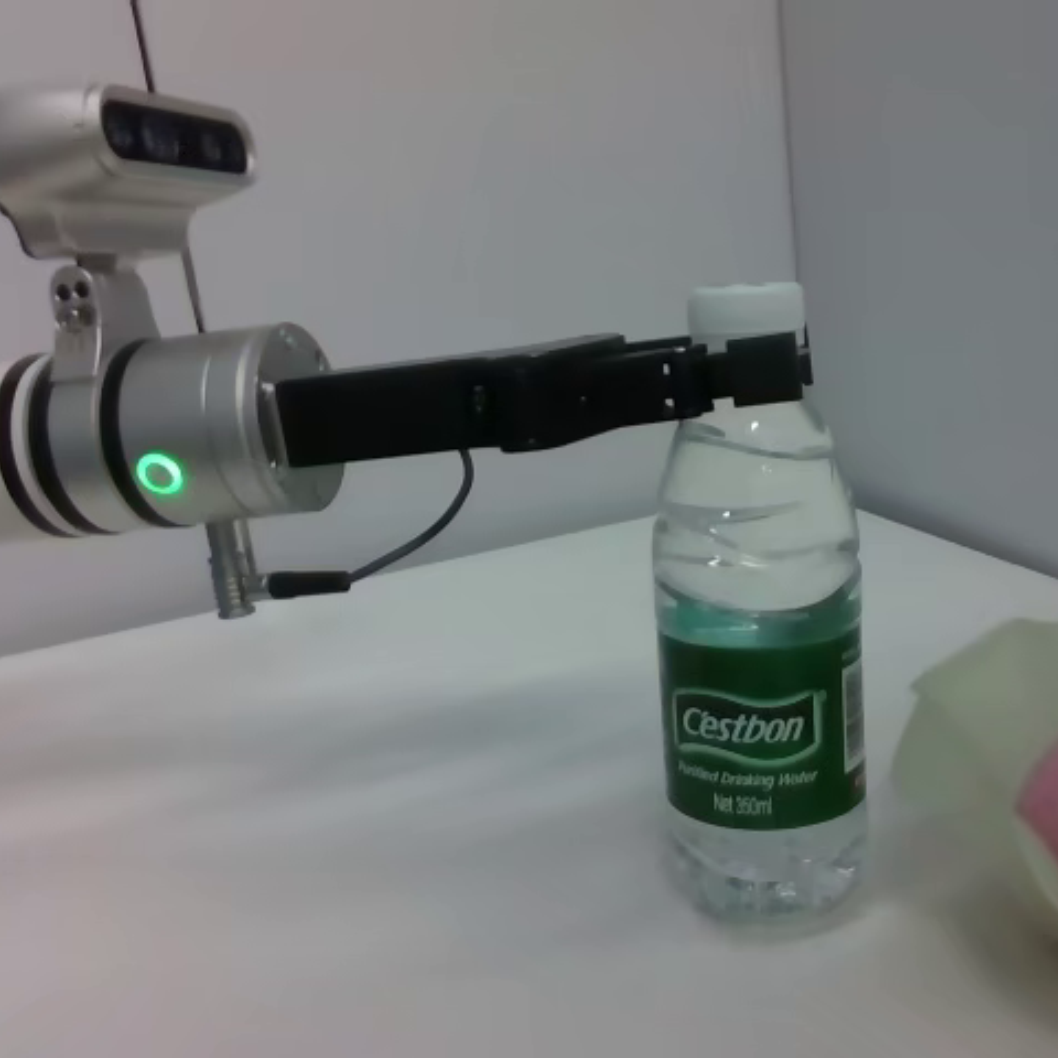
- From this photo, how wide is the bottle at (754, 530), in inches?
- About 2 in
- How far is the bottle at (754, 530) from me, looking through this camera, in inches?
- About 14 in
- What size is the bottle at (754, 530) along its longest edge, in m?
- About 0.14 m
